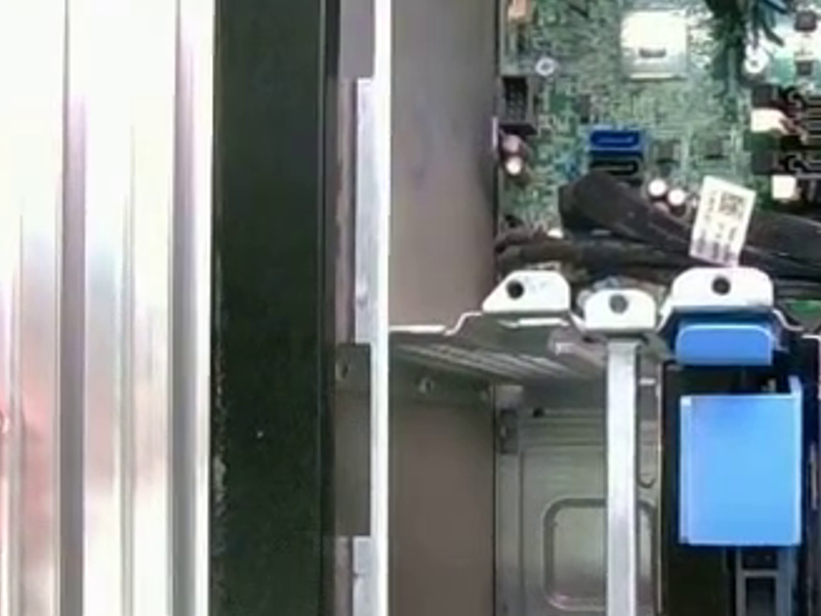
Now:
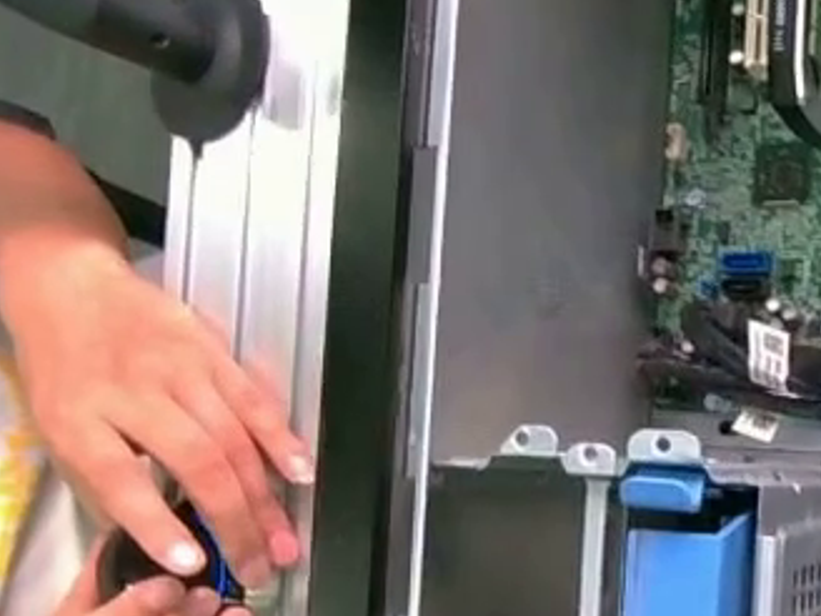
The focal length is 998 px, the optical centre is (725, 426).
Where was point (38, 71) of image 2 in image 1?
out of view
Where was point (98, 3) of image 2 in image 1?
out of view
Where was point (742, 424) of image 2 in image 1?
hidden
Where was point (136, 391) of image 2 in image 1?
out of view
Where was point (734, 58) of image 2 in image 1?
out of view
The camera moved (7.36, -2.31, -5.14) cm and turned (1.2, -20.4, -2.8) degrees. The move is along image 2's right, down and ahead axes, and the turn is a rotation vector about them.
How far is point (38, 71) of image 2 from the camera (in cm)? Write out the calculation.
In image 1: out of view, so can't triangulate
Depth ≈ 175.3 cm
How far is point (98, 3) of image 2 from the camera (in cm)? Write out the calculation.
In image 1: out of view, so can't triangulate
Depth ≈ 43.0 cm
